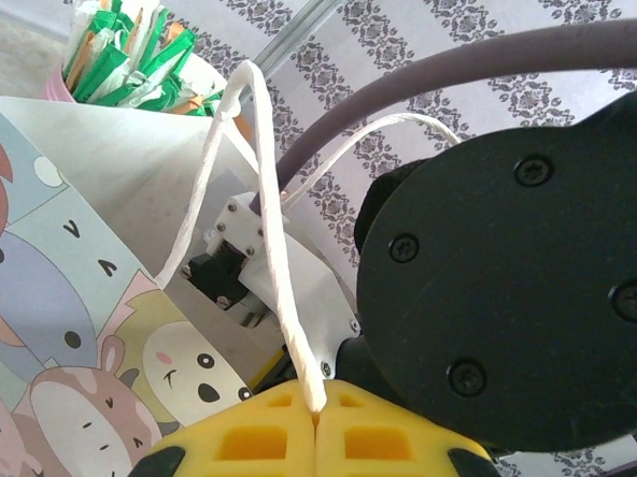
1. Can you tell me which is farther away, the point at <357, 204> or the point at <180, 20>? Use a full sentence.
As for the point at <357, 204> and the point at <180, 20>, the farther away is the point at <357, 204>.
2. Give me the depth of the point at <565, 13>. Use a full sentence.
The distance from the camera to the point at <565, 13> is 27.4 inches.
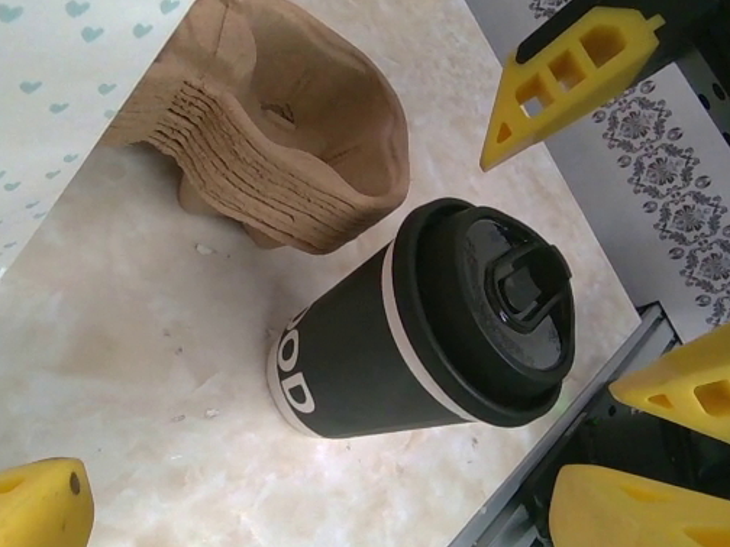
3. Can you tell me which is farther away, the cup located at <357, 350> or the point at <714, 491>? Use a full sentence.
As for the cup located at <357, 350> and the point at <714, 491>, the farther away is the point at <714, 491>.
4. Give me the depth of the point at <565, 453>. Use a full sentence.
The distance from the camera to the point at <565, 453> is 16.1 inches.
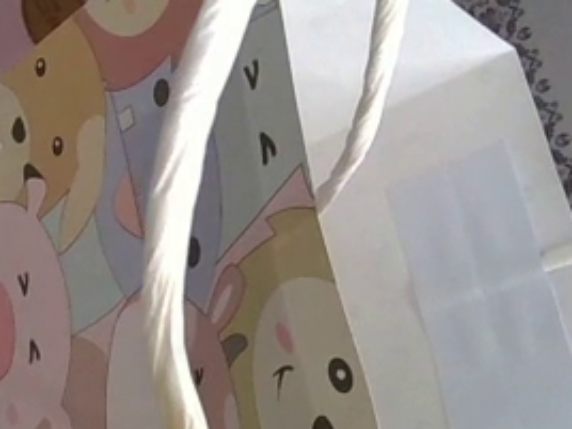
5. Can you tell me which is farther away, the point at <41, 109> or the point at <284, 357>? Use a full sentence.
As for the point at <41, 109> and the point at <284, 357>, the farther away is the point at <41, 109>.
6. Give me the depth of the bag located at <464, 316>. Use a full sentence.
The distance from the camera to the bag located at <464, 316> is 10.1 inches.
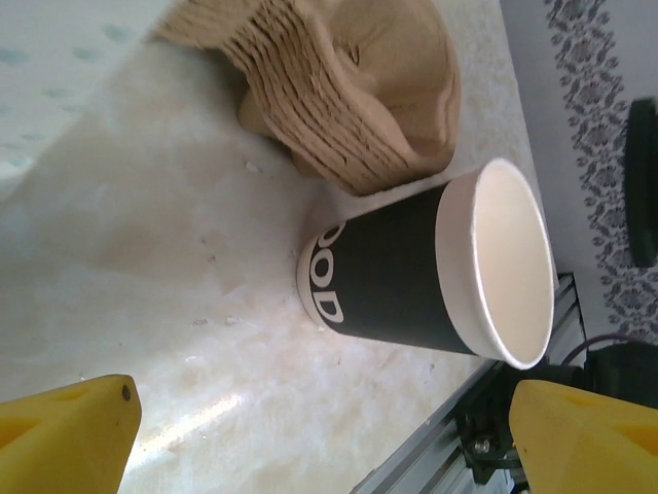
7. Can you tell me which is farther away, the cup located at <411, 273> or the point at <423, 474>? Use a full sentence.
As for the cup located at <411, 273> and the point at <423, 474>, the farther away is the point at <423, 474>.
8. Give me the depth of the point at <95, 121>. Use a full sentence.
The distance from the camera to the point at <95, 121> is 6.4 inches.
